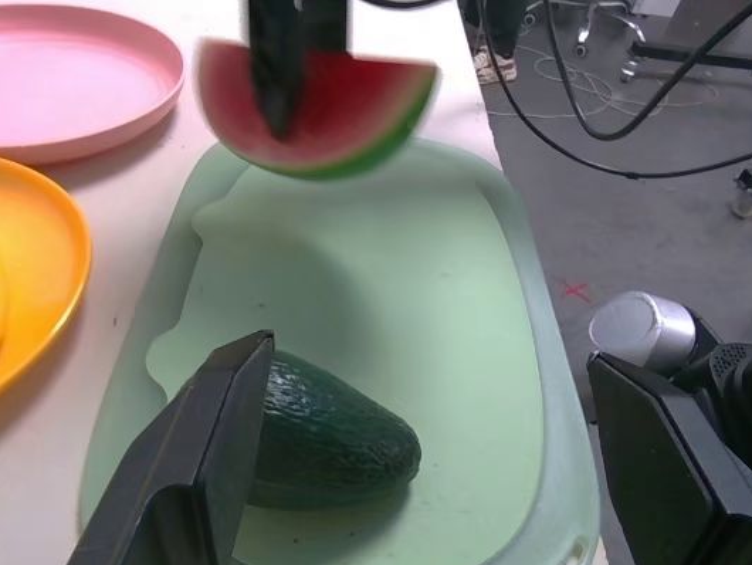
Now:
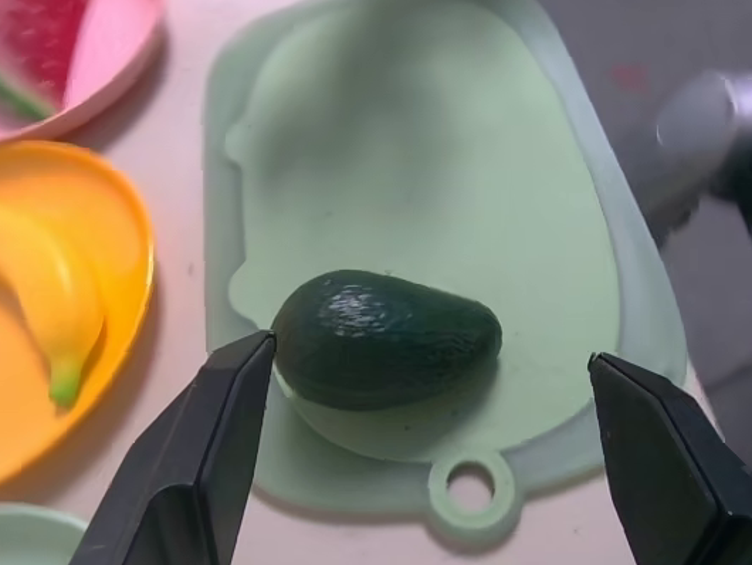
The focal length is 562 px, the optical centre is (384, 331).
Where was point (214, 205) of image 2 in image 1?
[164, 267]
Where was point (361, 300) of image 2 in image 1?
[286, 379]
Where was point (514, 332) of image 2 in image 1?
[433, 463]
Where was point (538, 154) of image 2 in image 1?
[489, 306]
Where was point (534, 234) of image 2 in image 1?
[471, 376]
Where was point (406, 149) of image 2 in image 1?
[367, 270]
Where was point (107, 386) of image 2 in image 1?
out of view
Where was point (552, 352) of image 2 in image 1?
[467, 495]
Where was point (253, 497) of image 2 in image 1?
out of view
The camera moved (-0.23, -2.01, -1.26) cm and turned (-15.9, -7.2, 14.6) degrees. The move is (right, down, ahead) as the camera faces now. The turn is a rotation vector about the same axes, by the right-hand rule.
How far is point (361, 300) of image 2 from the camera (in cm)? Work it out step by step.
Same point in image 1: (286, 379)
Lens distortion: small
Without the rotation = (286, 379) rotated by (15.9, 7.2, -14.6) degrees = (352, 238)
Disparity in y = 238 - 300 = -62 px
Pixels from centre = 238 - 331 = -93 px
Depth = (focal length * move down - pixels from centre * move ahead) / disparity = (562 * (-2.01) - (-93) * (-1.26)) / (-62) = (-1129.62 - 117.18) / (-62) = -1246.8 / (-62) = 20.1 cm
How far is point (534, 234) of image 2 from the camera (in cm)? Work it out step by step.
Same point in image 1: (471, 376)
Lens distortion: small
Without the rotation = (471, 376) rotated by (15.9, 7.2, -14.6) degrees = (536, 185)
Disparity in y = 185 - 234 = -49 px
Pixels from centre = 185 - 331 = -146 px
Depth = (focal length * move down - pixels from centre * move ahead) / disparity = (562 * (-2.01) - (-146) * (-1.26)) / (-49) = (-1129.62 - 183.96) / (-49) = -1313.58 / (-49) = 26.8 cm
